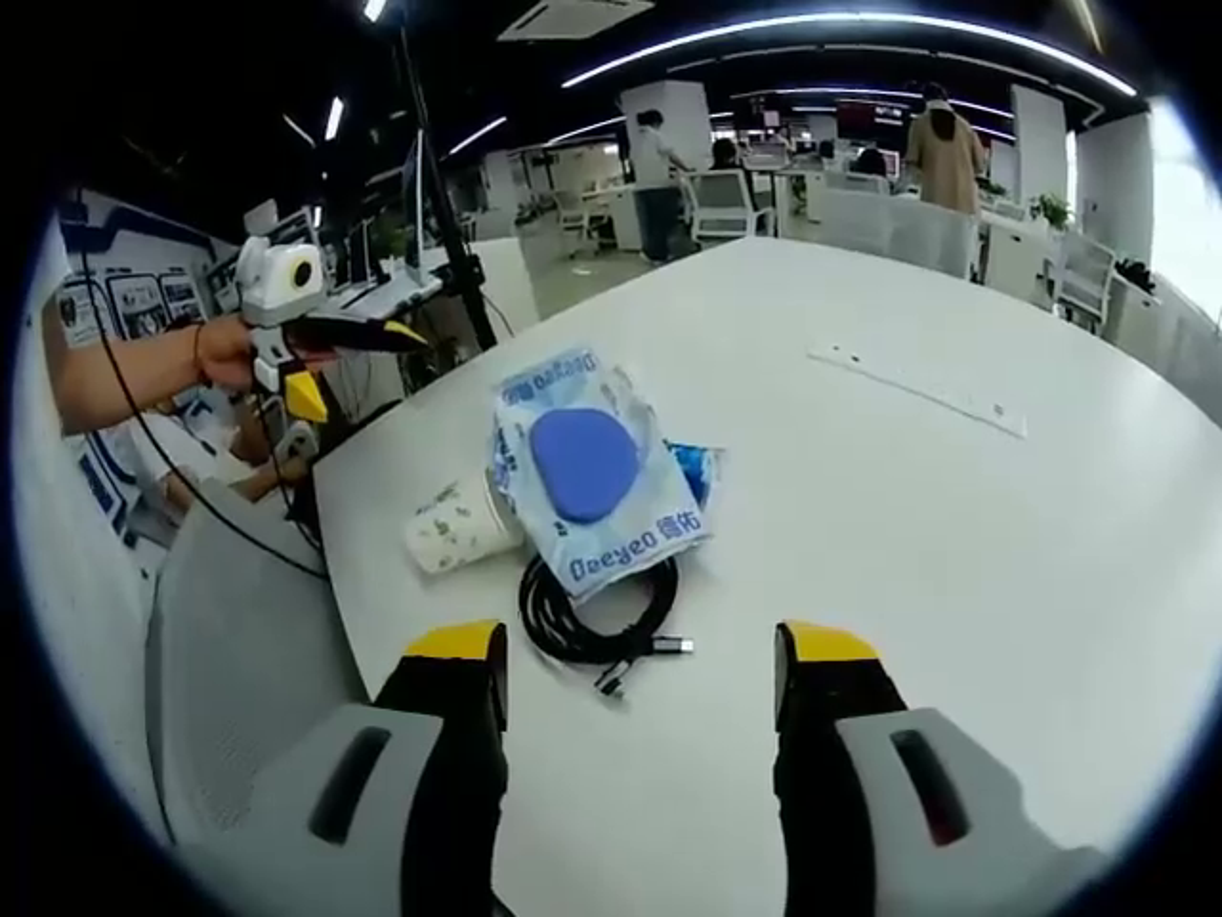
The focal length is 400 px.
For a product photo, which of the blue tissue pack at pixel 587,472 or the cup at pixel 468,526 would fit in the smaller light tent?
the cup
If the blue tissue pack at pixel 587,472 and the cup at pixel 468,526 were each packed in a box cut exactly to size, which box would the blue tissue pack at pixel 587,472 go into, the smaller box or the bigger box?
the bigger box
